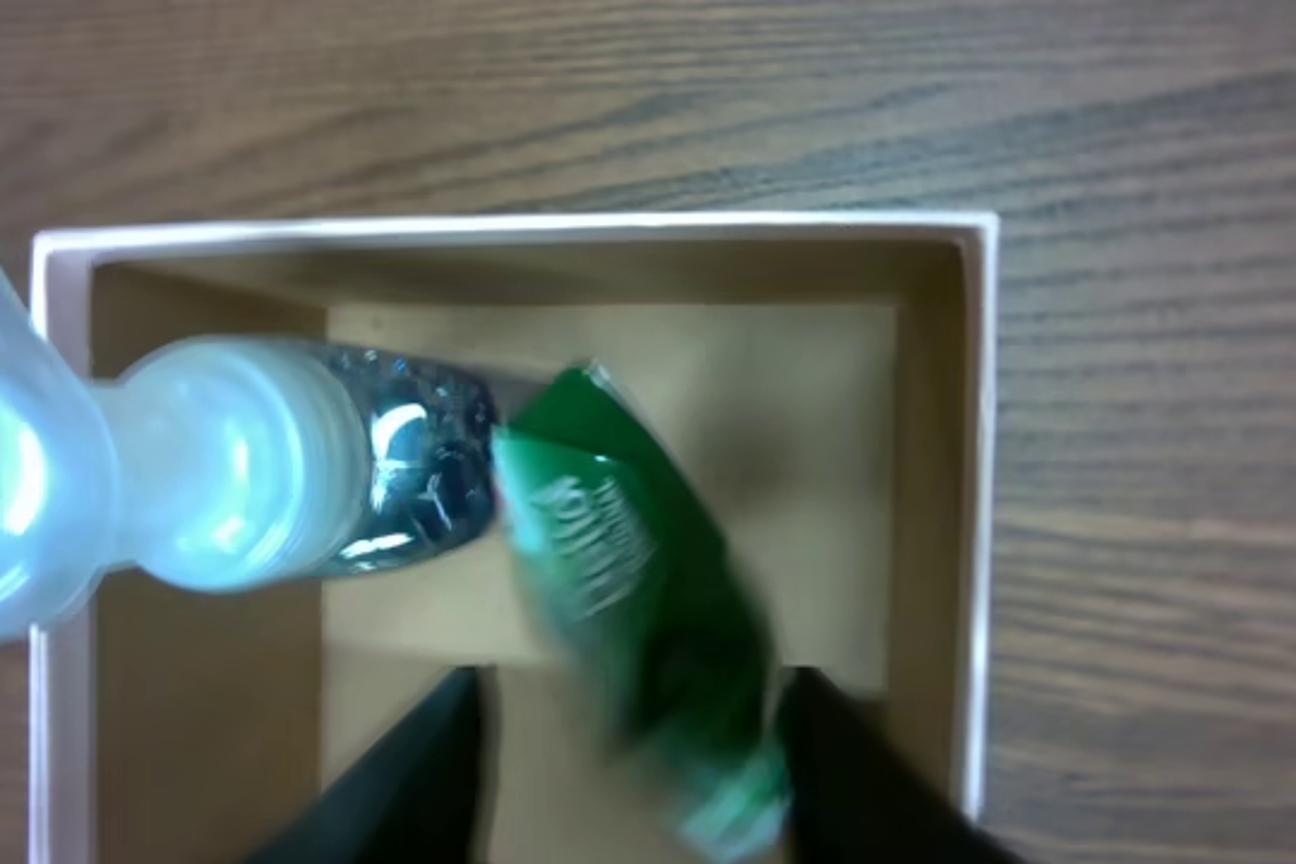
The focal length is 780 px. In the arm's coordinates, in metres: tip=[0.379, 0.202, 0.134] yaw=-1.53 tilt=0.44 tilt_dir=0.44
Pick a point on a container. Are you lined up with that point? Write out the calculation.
Container: at (786, 327)
Going straight down, the gripper lands at: (709, 532)
Error right in the picture: about 0.023 m
Error up in the picture: about 0.061 m
Picture right, in the arm's axes = (cos(yaw), sin(yaw)) = (cos(-1.53), sin(-1.53)) = (0.041, -0.999)
Picture up, in the arm's axes = (-sin(yaw), cos(yaw)) = (0.999, 0.041)
Move = error right * picture right + error up * picture up = 0.023 * (0.041, -0.999) + 0.061 * (0.999, 0.041) = (0.062, -0.020) m
Goal = tip + move = (0.379, 0.202) + (0.062, -0.020) = (0.441, 0.182) m
Distance to move = sqrt(0.062^2 + (-0.020)^2) = 0.065 m
Lined up (within 0.02 m)? 0.065 >= 0.02, so no
